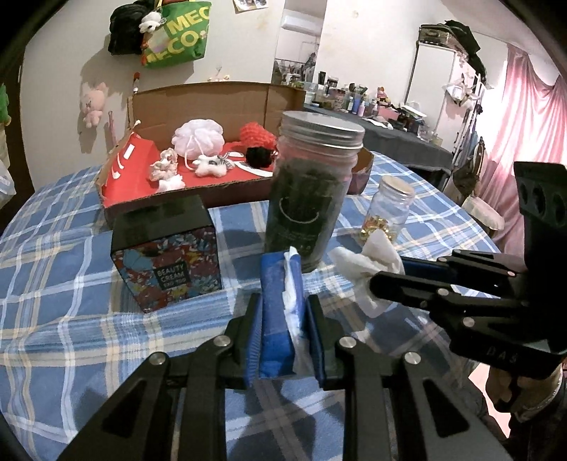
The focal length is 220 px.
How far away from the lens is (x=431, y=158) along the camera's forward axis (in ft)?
3.707

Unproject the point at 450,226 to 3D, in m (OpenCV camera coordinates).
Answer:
(0.299, -0.035, 0.305)

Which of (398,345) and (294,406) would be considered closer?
(294,406)

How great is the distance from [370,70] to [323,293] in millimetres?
1851

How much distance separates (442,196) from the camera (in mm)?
392

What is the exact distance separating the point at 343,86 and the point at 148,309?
173.2 centimetres

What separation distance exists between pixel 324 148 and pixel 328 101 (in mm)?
1292

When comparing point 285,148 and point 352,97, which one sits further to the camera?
point 352,97

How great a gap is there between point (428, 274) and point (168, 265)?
175mm

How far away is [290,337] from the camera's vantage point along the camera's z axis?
9.7cm

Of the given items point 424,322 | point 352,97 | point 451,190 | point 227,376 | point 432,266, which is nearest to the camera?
point 227,376

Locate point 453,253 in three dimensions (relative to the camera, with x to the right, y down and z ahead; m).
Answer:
(0.138, 0.006, 0.137)

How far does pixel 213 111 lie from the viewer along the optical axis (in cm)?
36.3

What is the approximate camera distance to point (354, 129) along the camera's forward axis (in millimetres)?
115

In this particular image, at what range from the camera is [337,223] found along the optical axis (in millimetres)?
258

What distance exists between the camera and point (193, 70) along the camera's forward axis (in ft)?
2.767

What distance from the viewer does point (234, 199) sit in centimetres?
23.1

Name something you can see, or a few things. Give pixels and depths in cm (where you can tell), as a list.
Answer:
- red-lined cardboard box (198, 192)
- black pom-pom (260, 156): 32.2 cm
- Beauty Cream box (167, 255): 11.8 cm
- white bath pouf (197, 137): 30.6 cm
- blue tissue pack (278, 309): 10.9 cm
- small white plush (211, 165): 29.1 cm
